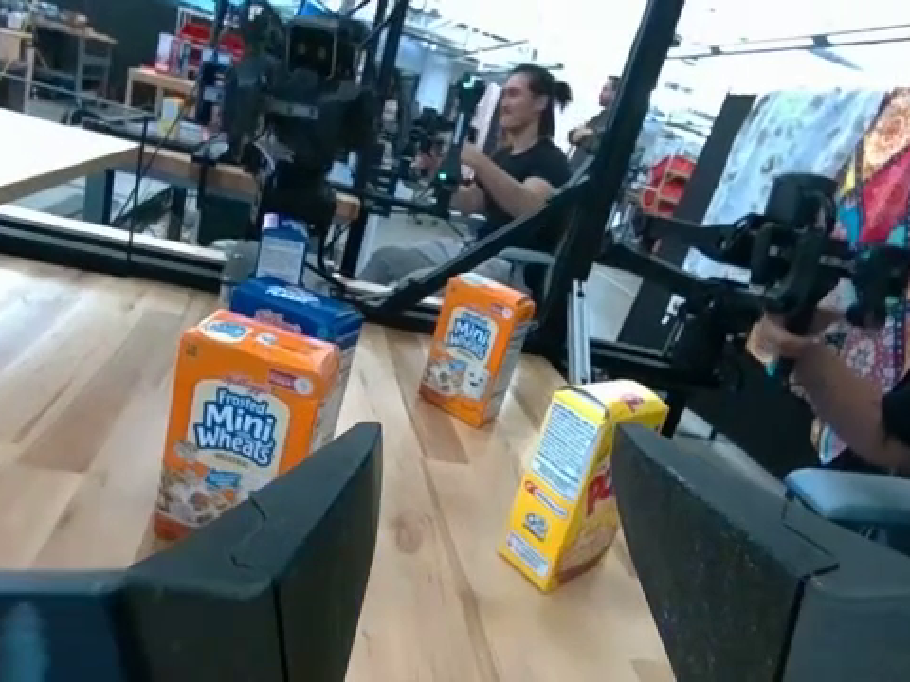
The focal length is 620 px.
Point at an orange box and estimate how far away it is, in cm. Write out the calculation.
Pixel: (486, 319)
Opposite edges: (449, 412), (497, 283)
Apparent size = √((497 − 449)² + (412 − 283)²) = 138 px
Real size ≈ 13.2 cm
Depth = focal length × real size / apparent size = 620 × 13.2 / 138 = 59.3 cm
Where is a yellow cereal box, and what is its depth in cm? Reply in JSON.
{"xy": [562, 531], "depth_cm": 36.8}
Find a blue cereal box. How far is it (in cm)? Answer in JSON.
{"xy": [279, 304], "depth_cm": 37.4}
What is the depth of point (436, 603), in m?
0.349
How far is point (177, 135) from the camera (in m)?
1.872
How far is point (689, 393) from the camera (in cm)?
91.6
